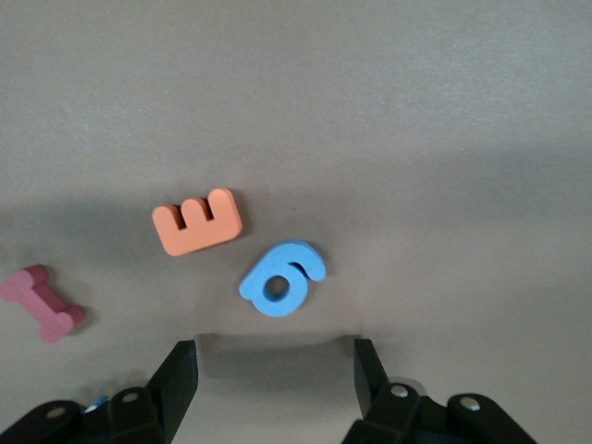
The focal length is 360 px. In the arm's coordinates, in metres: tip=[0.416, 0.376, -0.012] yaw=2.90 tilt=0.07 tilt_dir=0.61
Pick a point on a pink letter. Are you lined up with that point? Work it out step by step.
Pink letter: pixel (42, 303)
Spot straight below the gripper: (274, 353)
Gap right in the picture ≈ -0.094 m
Gap up in the picture ≈ 0.029 m
Picture right, in the arm's axes = (cos(yaw), sin(yaw)) = (cos(2.90), sin(2.90)) = (-0.971, 0.239)
Picture up, in the arm's axes = (-sin(yaw), cos(yaw)) = (-0.239, -0.971)
Move = gap right · picture right + gap up · picture up = -0.094 · (-0.971, 0.239) + 0.029 · (-0.239, -0.971) = (0.084, -0.051) m
Goal = tip + move = (0.416, 0.376) + (0.084, -0.051) = (0.500, 0.325) m
Length of the move = √(0.084² + (-0.051)²) = 0.098 m
Lined up (within 0.02 m)? 0.098 ≥ 0.02, so no
